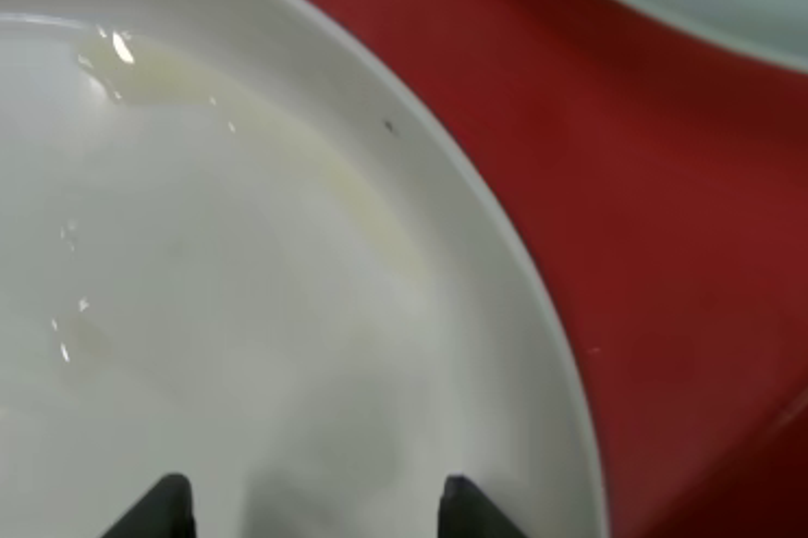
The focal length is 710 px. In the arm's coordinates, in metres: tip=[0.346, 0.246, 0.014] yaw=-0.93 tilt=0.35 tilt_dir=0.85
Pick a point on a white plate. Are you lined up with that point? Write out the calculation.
White plate: pixel (140, 229)
Going straight down, the gripper lands at: (322, 465)
Offset right in the picture ≈ -0.029 m
Offset up in the picture ≈ 0.037 m
Picture right, in the arm's axes = (cos(yaw), sin(yaw)) = (cos(-0.93), sin(-0.93)) = (0.598, -0.802)
Picture up, in the arm's axes = (-sin(yaw), cos(yaw)) = (0.802, 0.598)
Move = offset right · picture right + offset up · picture up = -0.029 · (0.598, -0.802) + 0.037 · (0.802, 0.598) = (0.012, 0.045) m
New position = tip + move = (0.346, 0.246) + (0.012, 0.045) = (0.358, 0.291) m
Distance to move = √(0.012² + 0.045²) = 0.047 m
Lined up (within 0.02 m)? 0.047 ≥ 0.02, so no
